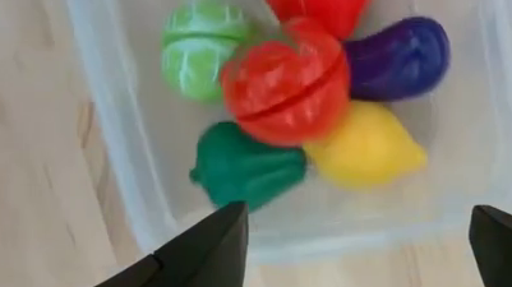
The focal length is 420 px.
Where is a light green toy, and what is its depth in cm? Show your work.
Pixel: (208, 26)
Endpoints: (177, 89), (224, 1)
Size in the image = √((224 - 177)² + (89 - 1)²) = 100 px
Real size ≈ 4.6 cm
Depth = focal length × real size / size in the image = 420 × 4.6 / 100 = 19.3 cm
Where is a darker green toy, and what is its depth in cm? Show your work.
Pixel: (245, 171)
Endpoints: (196, 153), (288, 189)
Size in the image = √((288 - 196)² + (189 - 153)²) = 99 px
Real size ≈ 4.7 cm
Depth = focal length × real size / size in the image = 420 × 4.7 / 99 = 19.9 cm
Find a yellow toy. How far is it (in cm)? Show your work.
Pixel: (369, 153)
Endpoints: (333, 182), (400, 123)
Size in the image = √((400 - 333)² + (182 - 123)²) = 89 px
Real size ≈ 4.2 cm
Depth = focal length × real size / size in the image = 420 × 4.2 / 89 = 19.8 cm
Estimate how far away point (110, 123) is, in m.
0.25
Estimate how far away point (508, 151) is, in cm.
22.1
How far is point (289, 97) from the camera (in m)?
0.16
